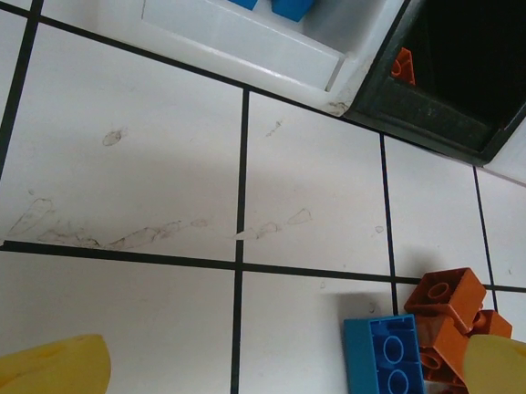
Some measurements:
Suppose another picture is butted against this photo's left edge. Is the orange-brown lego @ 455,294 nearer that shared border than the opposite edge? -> No
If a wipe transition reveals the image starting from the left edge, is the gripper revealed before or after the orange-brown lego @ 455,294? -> Before
